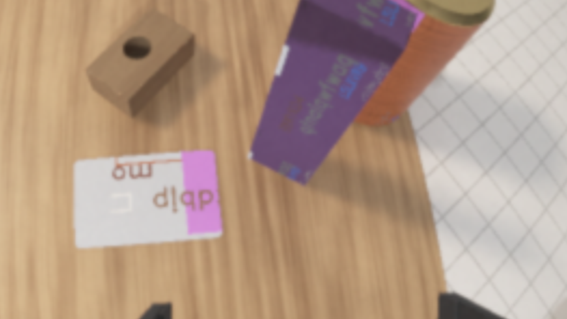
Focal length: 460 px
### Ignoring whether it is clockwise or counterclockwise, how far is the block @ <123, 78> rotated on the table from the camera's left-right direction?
approx. 55 deg

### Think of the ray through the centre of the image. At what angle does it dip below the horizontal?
approx. 66 deg

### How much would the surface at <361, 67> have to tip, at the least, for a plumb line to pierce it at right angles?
approx. 90 deg

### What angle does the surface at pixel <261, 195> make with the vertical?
approx. 90 deg

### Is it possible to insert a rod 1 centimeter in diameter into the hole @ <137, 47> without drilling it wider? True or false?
true

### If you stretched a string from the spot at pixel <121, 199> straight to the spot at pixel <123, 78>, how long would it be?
approx. 7 centimeters

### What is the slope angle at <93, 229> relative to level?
approx. 0 deg

